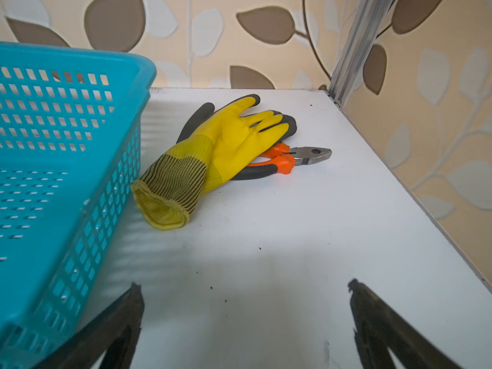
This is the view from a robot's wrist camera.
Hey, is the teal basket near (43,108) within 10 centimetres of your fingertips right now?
No
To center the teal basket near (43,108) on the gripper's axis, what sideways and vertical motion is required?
Left: 19.8 centimetres, up: 5.7 centimetres
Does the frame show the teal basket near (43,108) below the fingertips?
No
